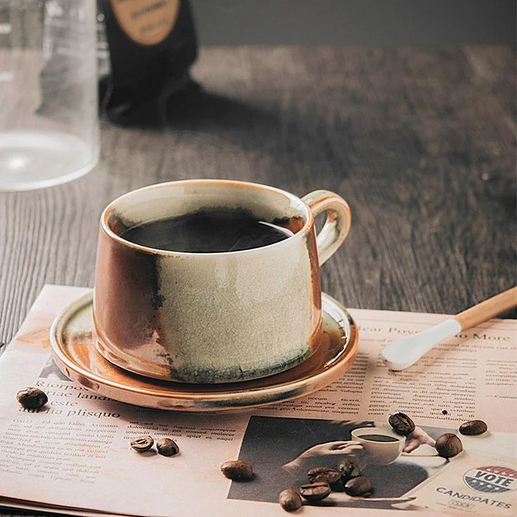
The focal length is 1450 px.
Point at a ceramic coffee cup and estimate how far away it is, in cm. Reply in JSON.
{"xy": [214, 285], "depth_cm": 64.3}
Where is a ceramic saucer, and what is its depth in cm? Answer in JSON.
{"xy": [199, 396], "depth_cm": 64.3}
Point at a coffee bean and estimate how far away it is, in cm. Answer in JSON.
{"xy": [323, 475], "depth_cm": 61.5}
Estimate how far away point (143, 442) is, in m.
0.64
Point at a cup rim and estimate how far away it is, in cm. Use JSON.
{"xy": [206, 180], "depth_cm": 71.7}
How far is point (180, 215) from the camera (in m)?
0.71
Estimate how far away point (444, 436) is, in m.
0.64
